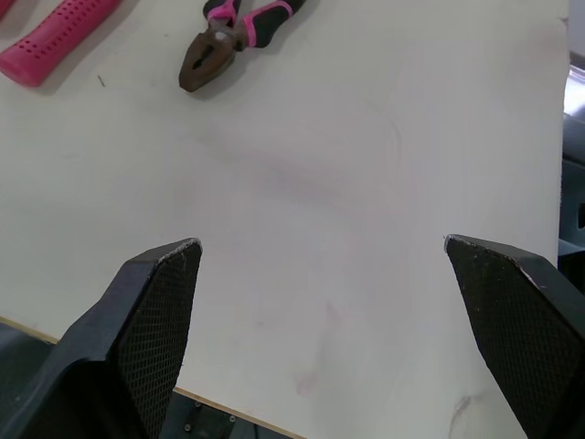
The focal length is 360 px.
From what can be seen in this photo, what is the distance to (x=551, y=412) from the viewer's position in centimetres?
6.2

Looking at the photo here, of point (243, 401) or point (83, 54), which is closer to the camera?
point (243, 401)

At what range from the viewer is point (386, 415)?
17.0 centimetres

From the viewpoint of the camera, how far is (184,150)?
0.663 ft

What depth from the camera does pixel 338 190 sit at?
0.688 feet

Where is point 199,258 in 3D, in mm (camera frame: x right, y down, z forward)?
(-27, 10, 102)

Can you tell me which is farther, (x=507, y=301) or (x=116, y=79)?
(x=116, y=79)

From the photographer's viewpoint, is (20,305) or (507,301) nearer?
(507,301)

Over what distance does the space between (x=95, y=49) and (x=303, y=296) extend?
195mm

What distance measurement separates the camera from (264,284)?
0.597 feet

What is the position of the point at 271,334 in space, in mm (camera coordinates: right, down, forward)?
(-11, 55, 175)

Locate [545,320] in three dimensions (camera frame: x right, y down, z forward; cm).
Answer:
(4.5, 1.8, 6.3)

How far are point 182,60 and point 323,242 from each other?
14.4 centimetres

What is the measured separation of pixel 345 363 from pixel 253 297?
0.183ft

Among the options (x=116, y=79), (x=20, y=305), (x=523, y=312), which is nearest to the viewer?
(x=523, y=312)

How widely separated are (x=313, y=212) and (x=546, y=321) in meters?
0.14

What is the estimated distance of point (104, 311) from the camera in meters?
0.06

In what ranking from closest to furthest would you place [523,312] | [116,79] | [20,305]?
[523,312] < [20,305] < [116,79]

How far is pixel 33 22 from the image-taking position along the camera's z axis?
21.5 centimetres

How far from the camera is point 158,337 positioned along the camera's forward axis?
7.1 cm

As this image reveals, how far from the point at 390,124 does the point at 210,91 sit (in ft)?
0.38

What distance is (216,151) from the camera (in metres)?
0.20

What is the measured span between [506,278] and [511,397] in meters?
0.03
